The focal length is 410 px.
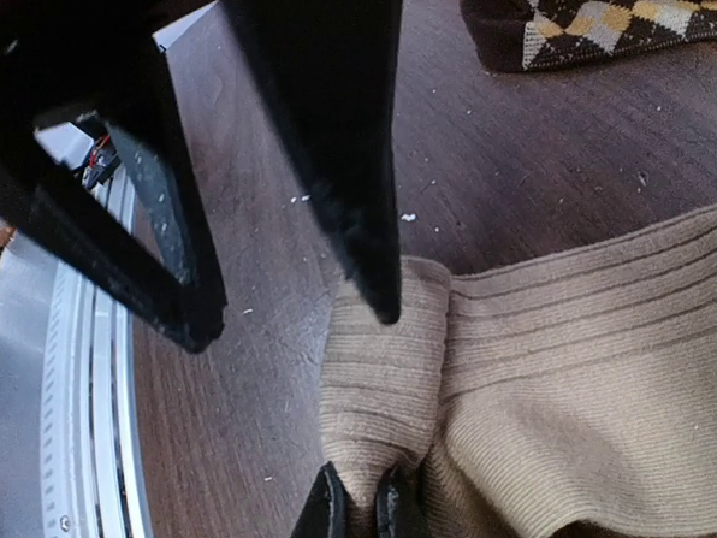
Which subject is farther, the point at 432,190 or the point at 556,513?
the point at 432,190

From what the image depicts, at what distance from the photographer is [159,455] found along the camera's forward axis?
0.488ft

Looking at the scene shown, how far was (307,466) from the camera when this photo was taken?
11.4cm

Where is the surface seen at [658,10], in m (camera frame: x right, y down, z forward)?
(0.112, -0.095, 0.101)

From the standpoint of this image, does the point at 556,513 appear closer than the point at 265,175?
Yes

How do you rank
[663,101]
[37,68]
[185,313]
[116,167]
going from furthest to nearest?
1. [116,167]
2. [663,101]
3. [185,313]
4. [37,68]

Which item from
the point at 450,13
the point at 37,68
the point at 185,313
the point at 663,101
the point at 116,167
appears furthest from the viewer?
the point at 116,167

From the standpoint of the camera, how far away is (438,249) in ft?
0.402

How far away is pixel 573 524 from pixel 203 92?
13.61 inches

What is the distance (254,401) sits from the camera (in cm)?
13.5

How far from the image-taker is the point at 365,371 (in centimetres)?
9.3

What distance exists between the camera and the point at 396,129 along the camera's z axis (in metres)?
0.154

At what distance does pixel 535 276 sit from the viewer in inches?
3.97

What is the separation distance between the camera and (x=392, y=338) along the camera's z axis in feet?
0.314

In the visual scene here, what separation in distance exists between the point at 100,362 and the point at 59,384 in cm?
6.3

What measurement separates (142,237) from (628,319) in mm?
259

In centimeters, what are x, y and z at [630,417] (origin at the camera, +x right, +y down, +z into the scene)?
(6.1, 3.3, 7.4)

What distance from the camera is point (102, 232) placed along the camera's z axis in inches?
2.39

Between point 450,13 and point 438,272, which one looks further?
point 450,13

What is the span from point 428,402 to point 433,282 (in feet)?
0.104

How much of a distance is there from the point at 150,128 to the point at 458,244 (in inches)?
3.55

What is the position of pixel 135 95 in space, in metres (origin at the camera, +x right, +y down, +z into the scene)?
(-0.052, -0.041, 0.080)

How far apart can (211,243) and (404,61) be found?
13.2 cm
